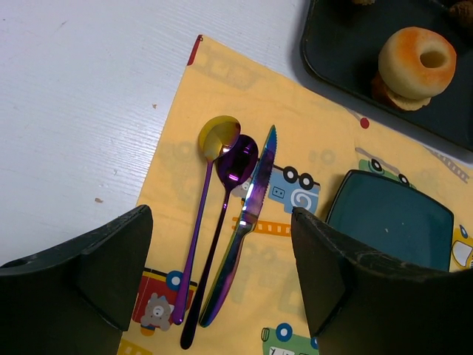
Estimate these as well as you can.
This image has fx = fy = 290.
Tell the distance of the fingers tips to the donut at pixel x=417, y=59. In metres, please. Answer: 0.316
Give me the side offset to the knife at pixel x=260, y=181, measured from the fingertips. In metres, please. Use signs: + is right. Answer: +0.036
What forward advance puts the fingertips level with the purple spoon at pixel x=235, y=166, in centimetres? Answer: 10.8
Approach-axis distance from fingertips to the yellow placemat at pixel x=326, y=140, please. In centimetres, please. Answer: 17.3
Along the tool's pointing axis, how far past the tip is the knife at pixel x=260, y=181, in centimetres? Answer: 11.3
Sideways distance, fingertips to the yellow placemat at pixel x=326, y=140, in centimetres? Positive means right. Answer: +11.7
